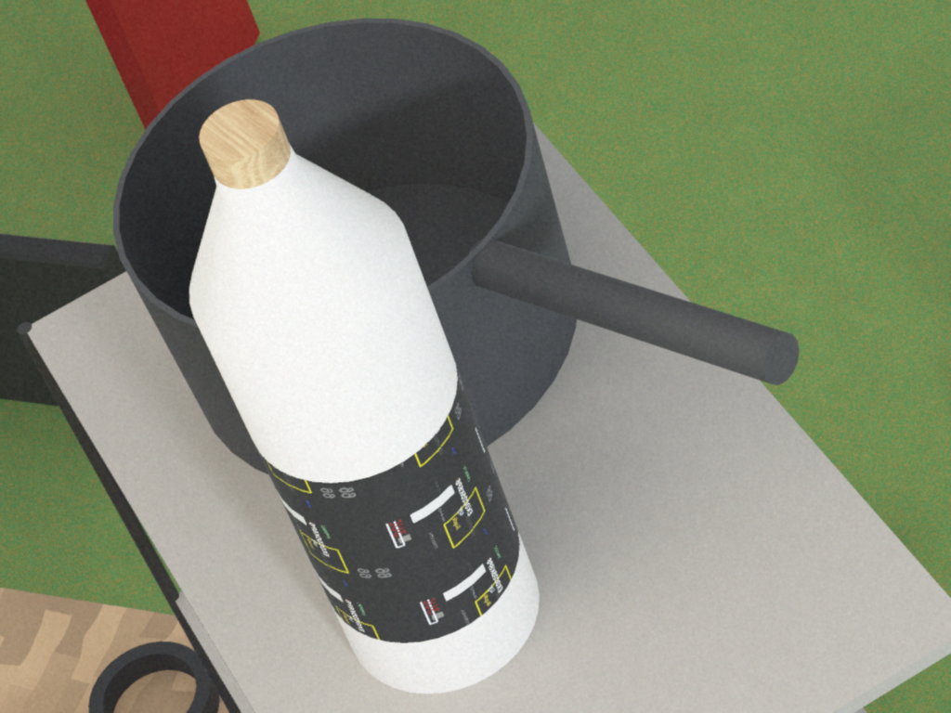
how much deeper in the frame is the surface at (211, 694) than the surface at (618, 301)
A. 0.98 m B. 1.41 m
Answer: A.
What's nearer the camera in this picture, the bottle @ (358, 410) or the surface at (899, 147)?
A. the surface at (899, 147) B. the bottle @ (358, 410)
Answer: B.
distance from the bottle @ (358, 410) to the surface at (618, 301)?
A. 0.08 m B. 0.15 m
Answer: B.
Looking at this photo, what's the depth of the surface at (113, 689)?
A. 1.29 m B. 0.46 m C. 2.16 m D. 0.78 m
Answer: C.
